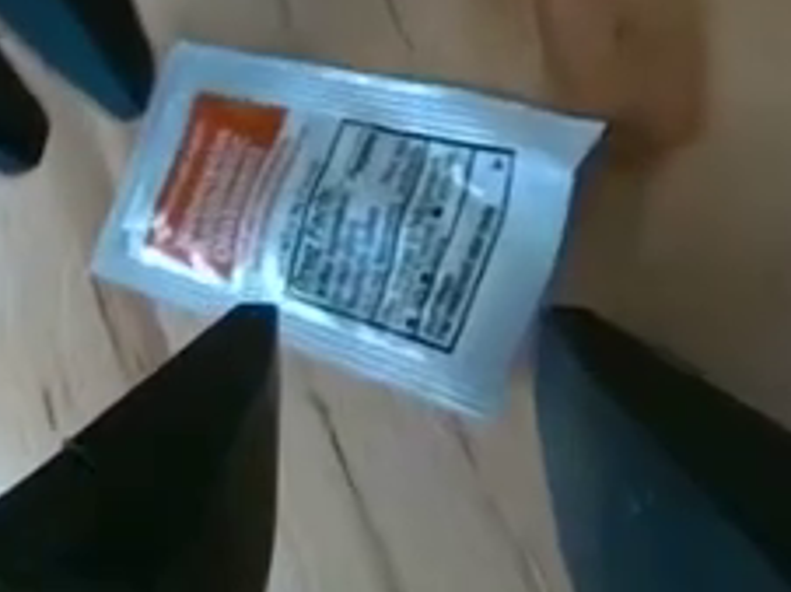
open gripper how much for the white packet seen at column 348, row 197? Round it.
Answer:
Approx. 3 cm
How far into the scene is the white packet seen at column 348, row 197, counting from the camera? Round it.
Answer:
Approx. 11 cm
